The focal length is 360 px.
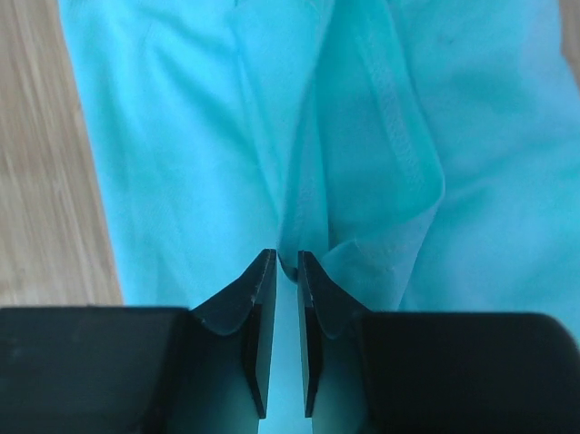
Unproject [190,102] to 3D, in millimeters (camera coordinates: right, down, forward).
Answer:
(-47, -55, 169)

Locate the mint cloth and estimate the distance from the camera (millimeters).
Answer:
(163, 135), 174 millimeters

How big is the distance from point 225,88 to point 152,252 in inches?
3.44

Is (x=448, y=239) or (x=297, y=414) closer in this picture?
(x=448, y=239)

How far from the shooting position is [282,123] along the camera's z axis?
0.159m

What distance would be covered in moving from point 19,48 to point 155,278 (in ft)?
0.450

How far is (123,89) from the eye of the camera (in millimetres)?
175

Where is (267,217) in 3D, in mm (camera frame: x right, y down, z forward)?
(-11, 0, 170)

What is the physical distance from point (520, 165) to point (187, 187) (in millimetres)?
152

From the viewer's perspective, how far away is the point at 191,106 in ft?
0.553

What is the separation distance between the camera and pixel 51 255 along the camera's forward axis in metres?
0.186

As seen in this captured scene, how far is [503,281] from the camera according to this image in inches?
6.09

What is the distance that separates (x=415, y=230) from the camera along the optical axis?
0.152m

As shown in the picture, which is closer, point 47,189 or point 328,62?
point 328,62

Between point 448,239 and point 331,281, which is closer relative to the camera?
point 331,281

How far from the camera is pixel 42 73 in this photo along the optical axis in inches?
7.11

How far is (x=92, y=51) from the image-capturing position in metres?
0.172

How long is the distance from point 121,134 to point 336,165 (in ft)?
0.344
